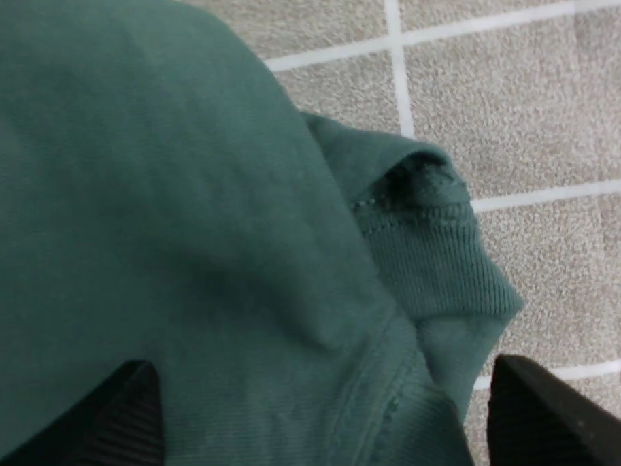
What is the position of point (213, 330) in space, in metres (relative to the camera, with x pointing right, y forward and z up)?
(-0.020, 0.126, -0.020)

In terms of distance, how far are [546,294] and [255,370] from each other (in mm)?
66

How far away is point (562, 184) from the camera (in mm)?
137

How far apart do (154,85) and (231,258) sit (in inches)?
1.44

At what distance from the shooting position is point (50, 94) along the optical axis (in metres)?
0.121

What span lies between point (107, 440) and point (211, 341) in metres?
0.038

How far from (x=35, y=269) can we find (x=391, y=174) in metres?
0.076

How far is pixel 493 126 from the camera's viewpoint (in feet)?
0.451

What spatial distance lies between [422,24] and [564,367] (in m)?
0.083

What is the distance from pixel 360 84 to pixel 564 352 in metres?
0.075

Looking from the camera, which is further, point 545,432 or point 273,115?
point 273,115

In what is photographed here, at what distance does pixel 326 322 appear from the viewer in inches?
4.87

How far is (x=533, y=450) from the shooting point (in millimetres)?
97

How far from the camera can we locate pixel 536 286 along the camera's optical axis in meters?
0.138

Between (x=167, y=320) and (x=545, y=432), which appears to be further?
(x=167, y=320)

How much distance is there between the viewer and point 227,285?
124mm

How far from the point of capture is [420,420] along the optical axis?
11.8 centimetres

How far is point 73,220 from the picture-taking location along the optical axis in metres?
0.126

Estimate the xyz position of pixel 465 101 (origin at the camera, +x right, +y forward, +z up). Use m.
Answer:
(0.034, 0.138, 0.029)

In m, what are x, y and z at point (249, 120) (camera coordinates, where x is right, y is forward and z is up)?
(-0.012, 0.121, 0.022)
